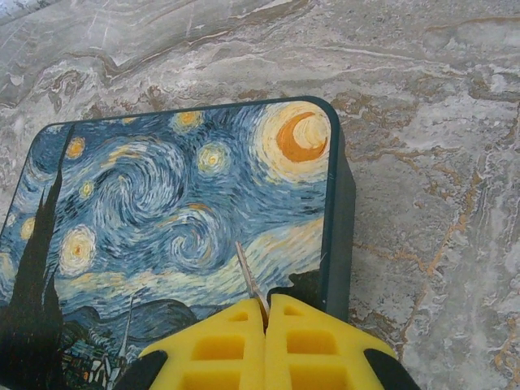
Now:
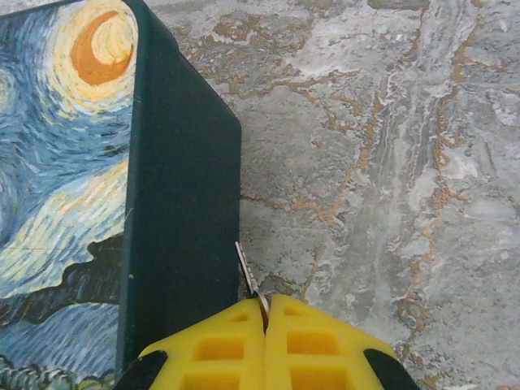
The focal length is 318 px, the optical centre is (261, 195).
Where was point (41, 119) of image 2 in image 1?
[251, 181]
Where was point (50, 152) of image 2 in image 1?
[258, 205]
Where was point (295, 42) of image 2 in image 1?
[402, 120]
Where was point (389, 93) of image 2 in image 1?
[487, 169]
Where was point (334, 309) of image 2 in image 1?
[431, 350]
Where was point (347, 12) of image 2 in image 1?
[449, 99]
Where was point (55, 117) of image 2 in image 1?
[263, 180]
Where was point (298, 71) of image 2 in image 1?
[404, 143]
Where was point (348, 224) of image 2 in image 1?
[447, 277]
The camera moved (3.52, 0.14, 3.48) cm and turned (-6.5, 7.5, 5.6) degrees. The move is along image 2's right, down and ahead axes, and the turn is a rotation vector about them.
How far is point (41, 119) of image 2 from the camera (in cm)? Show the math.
In image 1: (251, 181)
Lens distortion: small
With the camera's turn undone = (251, 181) rotated by (6.5, -7.5, -5.6) degrees = (205, 147)
Disparity in x = 205 − 41 = 164 px
Pixels from centre = 205 − 261 = -56 px
Depth = (focal length × move right − pixels from centre × move ahead) / disparity = (318 × 3.52 − (-56) × 3.48) / 164 = (1119.36 − (-194.88)) / 164 = 1314.24 / 164 = 8.0 cm
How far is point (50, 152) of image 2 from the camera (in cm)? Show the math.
In image 1: (258, 205)
Lens distortion: small
With the camera's turn undone = (258, 205) rotated by (6.5, -7.5, -5.6) degrees = (215, 171)
Disparity in x = 215 − 50 = 165 px
Pixels from centre = 215 − 261 = -46 px
Depth = (focal length × move right − pixels from centre × move ahead) / disparity = (318 × 3.52 − (-46) × 3.48) / 165 = (1119.36 − (-160.08)) / 165 = 1279.44 / 165 = 7.8 cm
